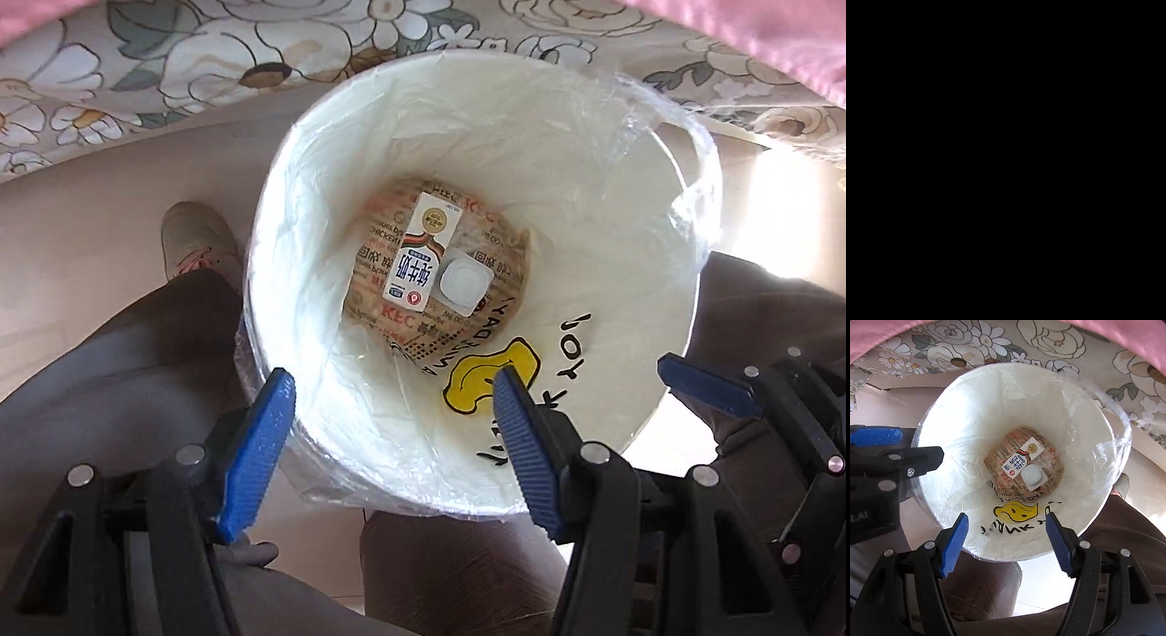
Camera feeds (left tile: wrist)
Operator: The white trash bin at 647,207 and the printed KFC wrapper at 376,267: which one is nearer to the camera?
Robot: the white trash bin
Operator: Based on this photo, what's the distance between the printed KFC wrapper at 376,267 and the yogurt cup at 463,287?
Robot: Best guess: 9.4 cm.
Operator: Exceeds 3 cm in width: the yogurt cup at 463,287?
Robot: Yes
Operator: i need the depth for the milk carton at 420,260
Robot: Estimated at 41.8 cm.
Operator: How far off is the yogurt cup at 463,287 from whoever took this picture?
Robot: Depth: 41.6 cm.
